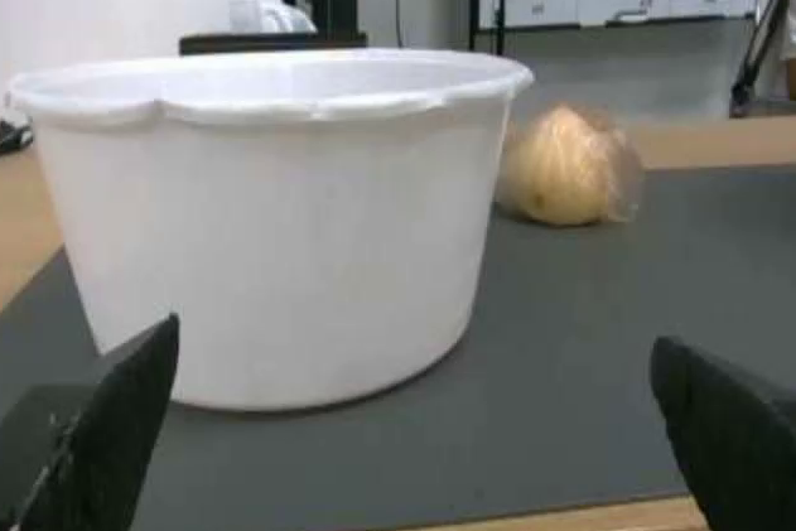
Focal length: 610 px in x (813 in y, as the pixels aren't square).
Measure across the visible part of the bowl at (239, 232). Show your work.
Actual size ≈ 18.1 cm
Edges: (62, 240), (488, 222)
Size in the image = √((488 − 62)² + (240 − 222)²) = 426 px
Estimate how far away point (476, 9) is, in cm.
269.0
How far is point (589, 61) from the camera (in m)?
3.05
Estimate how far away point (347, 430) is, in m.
0.25
